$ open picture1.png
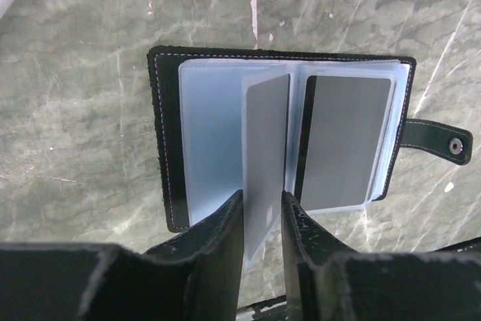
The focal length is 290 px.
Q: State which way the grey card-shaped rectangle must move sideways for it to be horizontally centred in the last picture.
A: Left.
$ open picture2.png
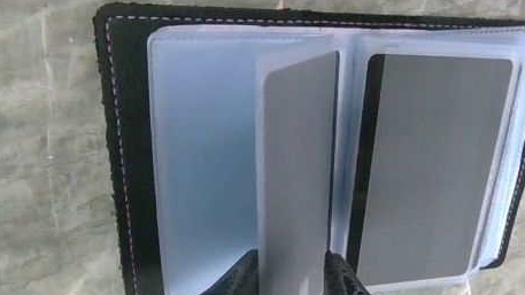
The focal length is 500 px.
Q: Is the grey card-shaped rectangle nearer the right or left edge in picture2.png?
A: Right.
